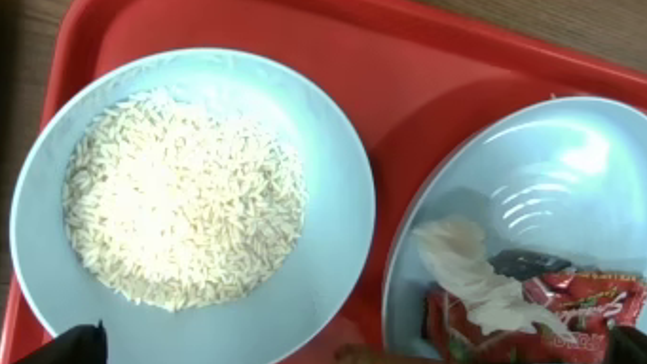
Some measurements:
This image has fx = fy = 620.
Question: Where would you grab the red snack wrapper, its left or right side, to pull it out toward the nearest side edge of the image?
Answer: Right.

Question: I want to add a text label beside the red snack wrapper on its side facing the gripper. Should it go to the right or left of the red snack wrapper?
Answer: Left.

